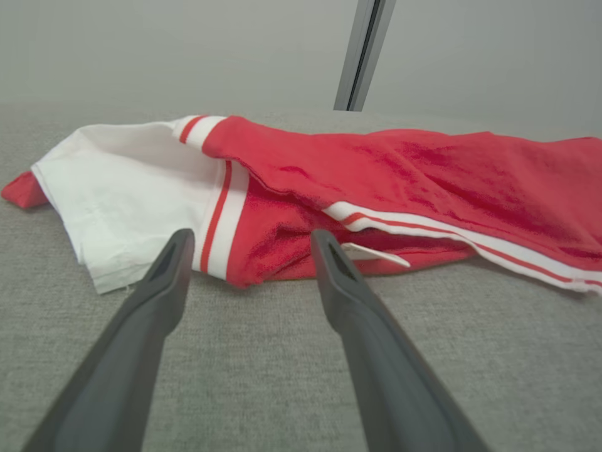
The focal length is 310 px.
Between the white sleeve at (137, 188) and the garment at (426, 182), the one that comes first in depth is the white sleeve.
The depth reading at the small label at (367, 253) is 15.5 centimeters.
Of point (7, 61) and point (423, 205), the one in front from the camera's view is point (423, 205).
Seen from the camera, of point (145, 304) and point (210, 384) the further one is point (210, 384).
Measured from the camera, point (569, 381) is 14.5 centimeters away.
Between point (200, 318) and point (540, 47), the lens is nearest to point (200, 318).
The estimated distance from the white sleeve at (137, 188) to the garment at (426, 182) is 16.1 centimeters.
